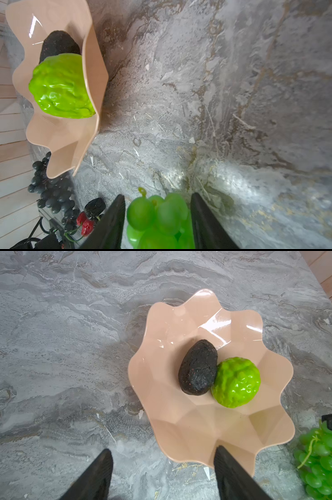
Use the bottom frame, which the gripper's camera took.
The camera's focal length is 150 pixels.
1. Give me the fingertip distance to the peach fruit bowl at x=185, y=424.
A. 36.2 centimetres
B. 22.1 centimetres
C. 59.4 centimetres
D. 13.4 centimetres
D.
